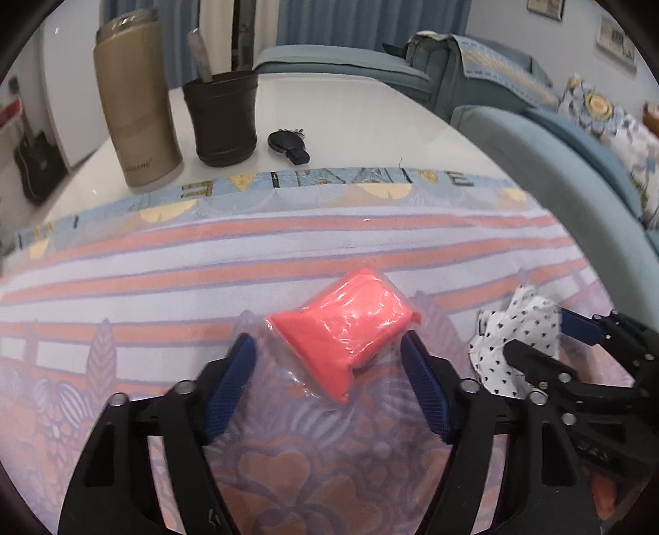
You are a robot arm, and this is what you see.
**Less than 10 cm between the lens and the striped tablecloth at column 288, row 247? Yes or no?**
No.

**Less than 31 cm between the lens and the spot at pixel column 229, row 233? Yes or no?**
Yes.

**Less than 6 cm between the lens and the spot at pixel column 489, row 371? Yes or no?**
No.

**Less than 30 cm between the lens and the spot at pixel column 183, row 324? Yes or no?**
Yes.

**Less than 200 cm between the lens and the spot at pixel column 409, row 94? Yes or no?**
Yes.

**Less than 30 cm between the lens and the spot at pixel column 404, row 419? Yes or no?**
Yes.

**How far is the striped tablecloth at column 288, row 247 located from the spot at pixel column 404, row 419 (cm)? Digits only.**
12.0

